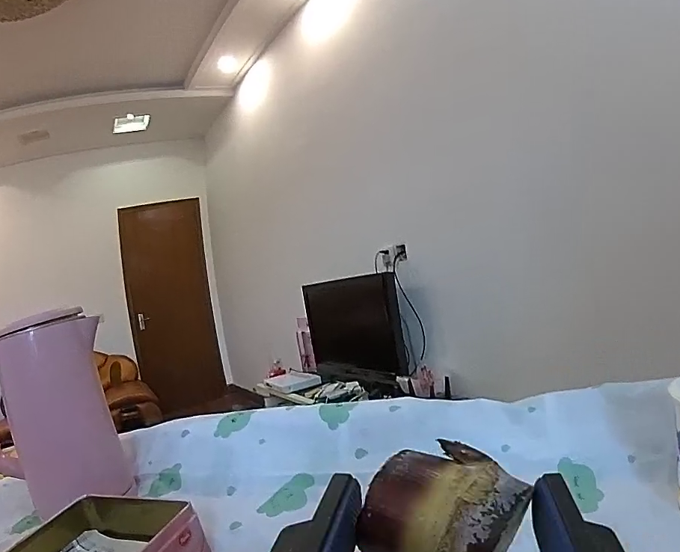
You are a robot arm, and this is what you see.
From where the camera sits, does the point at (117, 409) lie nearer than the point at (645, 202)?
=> No.
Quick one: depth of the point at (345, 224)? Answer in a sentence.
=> It's roughly 2.37 metres from the lens.
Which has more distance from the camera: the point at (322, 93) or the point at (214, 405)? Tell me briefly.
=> The point at (214, 405), by depth.
